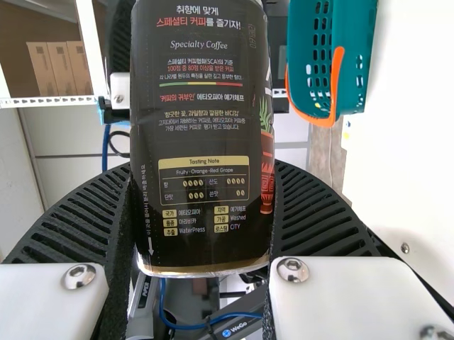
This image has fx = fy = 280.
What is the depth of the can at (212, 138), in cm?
10.4
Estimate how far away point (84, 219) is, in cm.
8.9
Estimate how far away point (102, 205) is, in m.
0.092
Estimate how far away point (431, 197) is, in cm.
33.7
